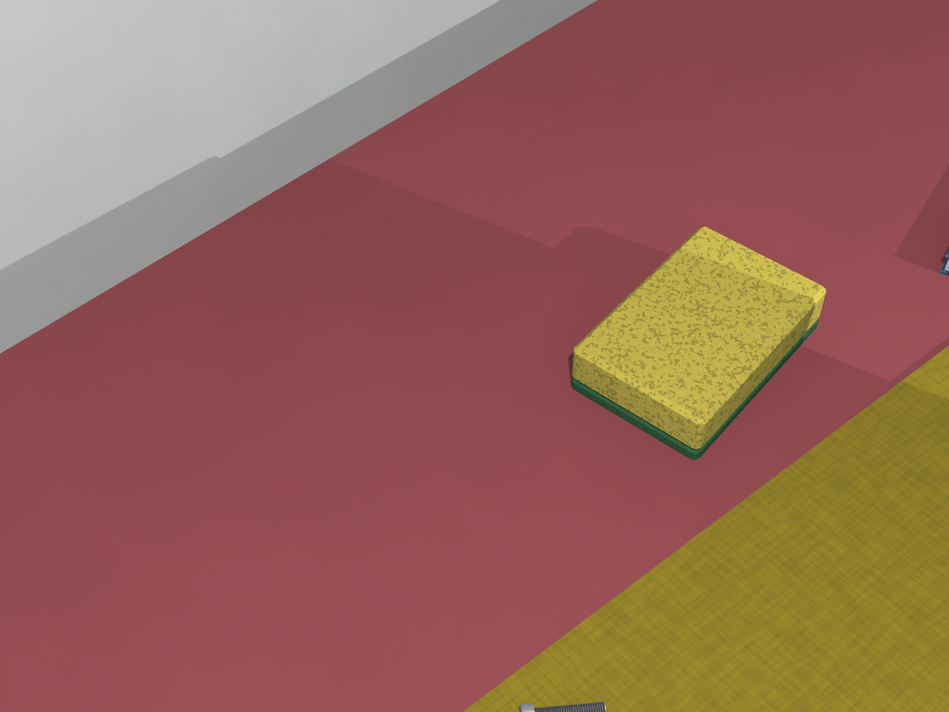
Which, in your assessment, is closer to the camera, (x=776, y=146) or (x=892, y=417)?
(x=892, y=417)

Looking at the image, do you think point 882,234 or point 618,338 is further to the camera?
point 882,234

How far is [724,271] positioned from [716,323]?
33mm

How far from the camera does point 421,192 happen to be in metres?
0.686

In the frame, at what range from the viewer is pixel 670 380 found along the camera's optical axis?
568 mm

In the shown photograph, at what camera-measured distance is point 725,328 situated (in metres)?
0.588

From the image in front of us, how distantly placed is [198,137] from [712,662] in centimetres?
39.1

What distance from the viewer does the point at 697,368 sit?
573 millimetres

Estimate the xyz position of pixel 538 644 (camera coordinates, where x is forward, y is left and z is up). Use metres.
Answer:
(0.514, -0.024, -0.107)

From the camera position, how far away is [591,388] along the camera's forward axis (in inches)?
23.14

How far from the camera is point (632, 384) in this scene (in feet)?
1.865

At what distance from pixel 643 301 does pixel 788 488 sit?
0.102 metres

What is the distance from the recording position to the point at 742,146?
2.328ft

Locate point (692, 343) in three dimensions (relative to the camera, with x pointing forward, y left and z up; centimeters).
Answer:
(58.2, -9.2, 0.5)

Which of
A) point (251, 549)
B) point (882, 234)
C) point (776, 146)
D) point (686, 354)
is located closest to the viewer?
point (251, 549)

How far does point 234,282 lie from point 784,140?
29.1cm

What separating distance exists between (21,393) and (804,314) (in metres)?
0.339

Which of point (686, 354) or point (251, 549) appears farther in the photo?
point (686, 354)

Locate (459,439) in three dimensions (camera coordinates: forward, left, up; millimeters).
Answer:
(580, 6, -35)

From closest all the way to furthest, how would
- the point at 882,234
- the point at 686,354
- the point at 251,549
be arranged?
1. the point at 251,549
2. the point at 686,354
3. the point at 882,234

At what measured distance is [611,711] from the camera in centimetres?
49.3

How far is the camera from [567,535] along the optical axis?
0.547 metres

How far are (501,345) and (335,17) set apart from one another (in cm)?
24.0
